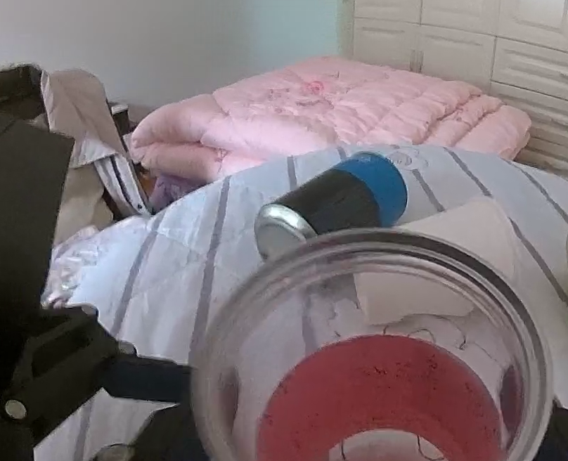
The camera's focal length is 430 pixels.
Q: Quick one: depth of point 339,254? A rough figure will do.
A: around 12 centimetres
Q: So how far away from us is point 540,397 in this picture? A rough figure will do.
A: around 8 centimetres
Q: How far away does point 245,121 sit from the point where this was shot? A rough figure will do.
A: around 108 centimetres
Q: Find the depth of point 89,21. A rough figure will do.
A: around 203 centimetres
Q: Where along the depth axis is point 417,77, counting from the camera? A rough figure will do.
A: around 147 centimetres
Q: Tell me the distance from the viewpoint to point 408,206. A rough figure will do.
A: around 37 centimetres
